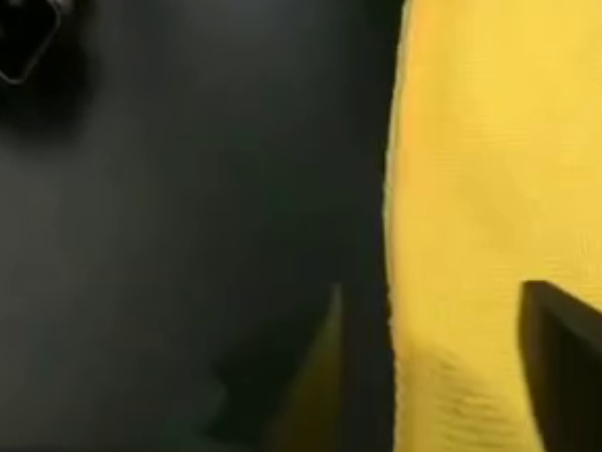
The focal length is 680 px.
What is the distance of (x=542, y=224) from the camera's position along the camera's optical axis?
0.571 feet

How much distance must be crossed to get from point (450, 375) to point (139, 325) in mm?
92

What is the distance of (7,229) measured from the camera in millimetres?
241

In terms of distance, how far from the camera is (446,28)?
0.221 m

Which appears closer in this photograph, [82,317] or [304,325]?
[304,325]

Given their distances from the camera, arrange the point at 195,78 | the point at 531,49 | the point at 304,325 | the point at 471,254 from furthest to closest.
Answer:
the point at 195,78 > the point at 531,49 > the point at 471,254 > the point at 304,325

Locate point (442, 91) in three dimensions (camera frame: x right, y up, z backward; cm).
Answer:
(4.4, 4.2, -20.6)

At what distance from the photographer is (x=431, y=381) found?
0.158 meters

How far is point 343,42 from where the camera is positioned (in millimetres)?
238

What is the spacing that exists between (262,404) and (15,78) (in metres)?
0.243

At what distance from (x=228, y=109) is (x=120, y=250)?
0.197 ft

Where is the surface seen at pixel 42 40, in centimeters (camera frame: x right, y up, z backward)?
(-10.5, 7.6, -28.3)

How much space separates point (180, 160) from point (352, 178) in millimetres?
63

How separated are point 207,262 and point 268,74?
7.6 centimetres

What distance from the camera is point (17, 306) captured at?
0.221m

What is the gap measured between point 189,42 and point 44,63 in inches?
2.62

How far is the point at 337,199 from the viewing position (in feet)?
0.664

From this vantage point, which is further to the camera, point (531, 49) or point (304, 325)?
point (531, 49)

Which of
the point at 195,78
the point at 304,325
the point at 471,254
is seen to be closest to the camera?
the point at 304,325

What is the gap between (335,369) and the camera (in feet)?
0.323

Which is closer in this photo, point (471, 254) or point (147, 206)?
point (471, 254)

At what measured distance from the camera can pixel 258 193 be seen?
21.4 centimetres

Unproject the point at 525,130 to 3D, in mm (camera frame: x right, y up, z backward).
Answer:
(65, 27, -190)
